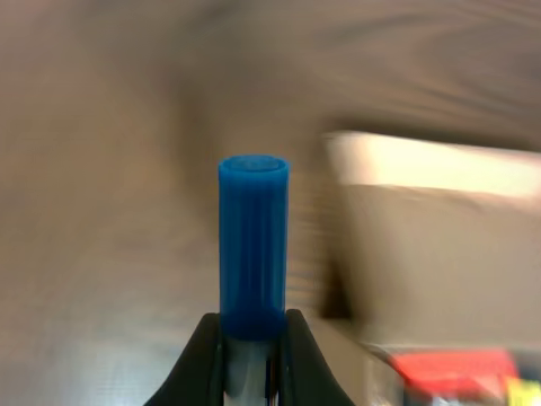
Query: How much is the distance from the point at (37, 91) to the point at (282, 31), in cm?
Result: 18.5
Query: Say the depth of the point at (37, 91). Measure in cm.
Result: 24.1
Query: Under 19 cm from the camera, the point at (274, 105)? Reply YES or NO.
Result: NO
